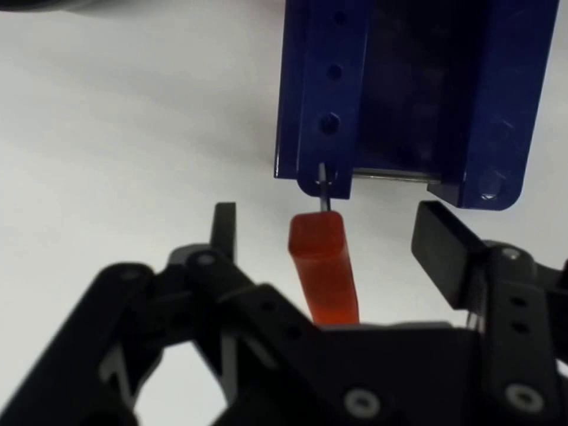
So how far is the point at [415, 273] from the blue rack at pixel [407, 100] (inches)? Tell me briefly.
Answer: Going straight from the point at [415, 273] to the blue rack at pixel [407, 100] covers 4.1 in.
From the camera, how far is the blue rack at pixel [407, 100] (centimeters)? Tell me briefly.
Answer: From the viewpoint of this photo, the blue rack at pixel [407, 100] is 23.6 cm away.
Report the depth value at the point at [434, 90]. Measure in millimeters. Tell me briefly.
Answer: From the lens, the point at [434, 90] is about 235 mm away.
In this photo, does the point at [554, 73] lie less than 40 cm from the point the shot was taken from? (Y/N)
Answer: Y
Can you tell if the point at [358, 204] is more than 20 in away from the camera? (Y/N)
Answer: N
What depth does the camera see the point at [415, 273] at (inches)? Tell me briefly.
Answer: The range from the camera to the point at [415, 273] is 10.7 in.
